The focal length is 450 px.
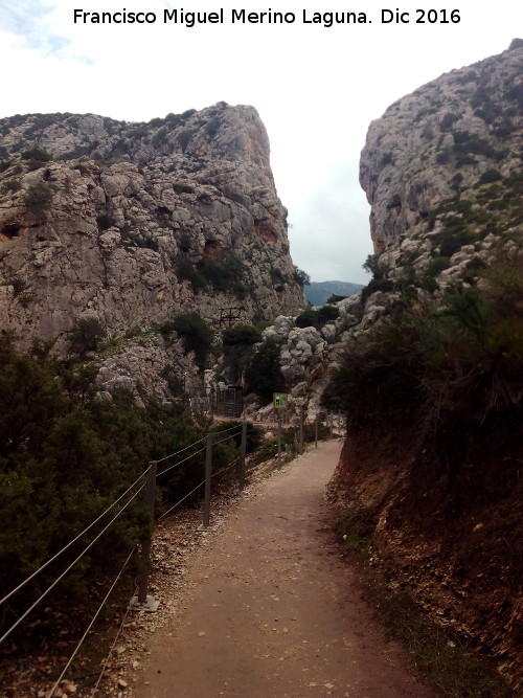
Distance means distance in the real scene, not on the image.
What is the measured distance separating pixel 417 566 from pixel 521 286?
10.7 ft

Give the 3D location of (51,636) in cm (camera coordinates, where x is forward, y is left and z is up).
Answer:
(365, 171, -235)

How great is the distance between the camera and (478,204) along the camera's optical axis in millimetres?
50406

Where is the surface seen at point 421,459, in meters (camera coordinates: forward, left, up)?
(5.28, -1.88, -1.31)

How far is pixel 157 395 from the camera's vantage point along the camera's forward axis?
39.1 meters

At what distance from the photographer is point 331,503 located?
358 inches

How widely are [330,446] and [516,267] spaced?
672 inches

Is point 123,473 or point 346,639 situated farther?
point 123,473

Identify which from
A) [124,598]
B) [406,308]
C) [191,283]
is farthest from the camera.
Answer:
[191,283]

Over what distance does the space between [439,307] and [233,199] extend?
63.1 metres

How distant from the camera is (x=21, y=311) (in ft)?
128

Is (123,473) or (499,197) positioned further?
(499,197)

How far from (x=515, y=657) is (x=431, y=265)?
40.8 meters

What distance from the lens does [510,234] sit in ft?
25.7

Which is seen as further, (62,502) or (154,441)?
(154,441)

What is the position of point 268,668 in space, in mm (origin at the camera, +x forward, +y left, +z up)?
(3693, -56, -2636)

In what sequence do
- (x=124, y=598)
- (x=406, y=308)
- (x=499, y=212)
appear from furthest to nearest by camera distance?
1. (x=499, y=212)
2. (x=406, y=308)
3. (x=124, y=598)

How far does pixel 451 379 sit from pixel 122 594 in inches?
168

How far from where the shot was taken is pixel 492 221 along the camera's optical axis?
4347 cm

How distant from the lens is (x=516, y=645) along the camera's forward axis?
3037mm

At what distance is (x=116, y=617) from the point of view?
4332 millimetres

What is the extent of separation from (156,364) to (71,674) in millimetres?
39505

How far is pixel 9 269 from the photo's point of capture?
3972 centimetres
